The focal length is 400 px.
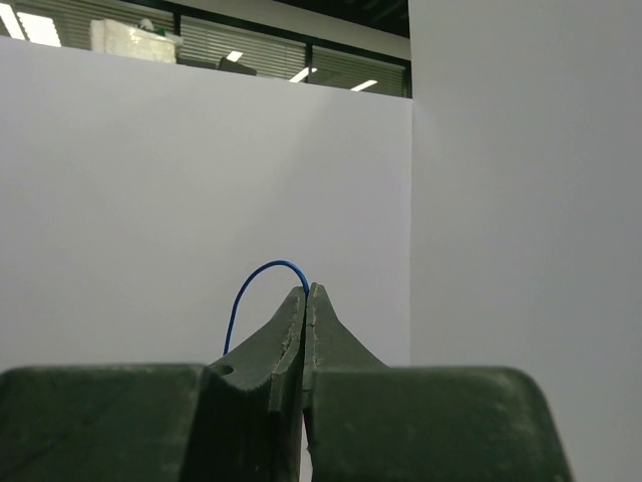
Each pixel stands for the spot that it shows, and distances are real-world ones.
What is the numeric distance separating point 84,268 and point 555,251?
0.732 m

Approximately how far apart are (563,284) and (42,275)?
0.788 m

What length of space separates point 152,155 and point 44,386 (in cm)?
69.6

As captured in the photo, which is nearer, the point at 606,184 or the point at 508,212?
the point at 606,184

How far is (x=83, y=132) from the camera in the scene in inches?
24.17

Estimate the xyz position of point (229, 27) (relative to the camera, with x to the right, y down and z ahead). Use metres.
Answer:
(-0.689, -1.588, 2.891)

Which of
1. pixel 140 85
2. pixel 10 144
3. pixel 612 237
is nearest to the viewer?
pixel 612 237

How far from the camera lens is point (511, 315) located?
0.674 meters

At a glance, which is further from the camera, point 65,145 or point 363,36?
point 363,36

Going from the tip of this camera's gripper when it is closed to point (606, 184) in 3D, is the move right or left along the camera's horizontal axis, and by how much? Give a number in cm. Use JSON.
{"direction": "right", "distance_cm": 38.7}

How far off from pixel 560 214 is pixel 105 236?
706 mm

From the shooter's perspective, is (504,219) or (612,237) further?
(504,219)

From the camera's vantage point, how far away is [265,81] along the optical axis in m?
0.736

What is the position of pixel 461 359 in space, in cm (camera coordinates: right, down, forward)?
(27.5, 22.9, 78.1)

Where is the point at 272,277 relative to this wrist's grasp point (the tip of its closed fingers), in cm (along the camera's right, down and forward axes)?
(-9.2, 4.6, 61.5)

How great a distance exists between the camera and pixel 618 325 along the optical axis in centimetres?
52.8

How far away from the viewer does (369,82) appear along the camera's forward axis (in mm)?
3429

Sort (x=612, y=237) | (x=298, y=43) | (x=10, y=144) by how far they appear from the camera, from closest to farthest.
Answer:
(x=612, y=237) → (x=10, y=144) → (x=298, y=43)

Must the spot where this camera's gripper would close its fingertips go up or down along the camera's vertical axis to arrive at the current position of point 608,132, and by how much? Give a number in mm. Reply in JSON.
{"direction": "up", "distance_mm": 168}

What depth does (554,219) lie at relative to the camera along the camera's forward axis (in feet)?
1.952

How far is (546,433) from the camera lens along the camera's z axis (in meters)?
0.031

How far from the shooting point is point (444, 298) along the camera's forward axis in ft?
2.666

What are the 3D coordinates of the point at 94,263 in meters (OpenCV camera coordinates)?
(-0.365, 0.032, 0.629)

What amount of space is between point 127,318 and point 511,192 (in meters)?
0.671

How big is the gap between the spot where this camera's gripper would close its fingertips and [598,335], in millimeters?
573

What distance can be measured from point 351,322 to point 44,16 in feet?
9.343

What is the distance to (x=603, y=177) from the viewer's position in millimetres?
531
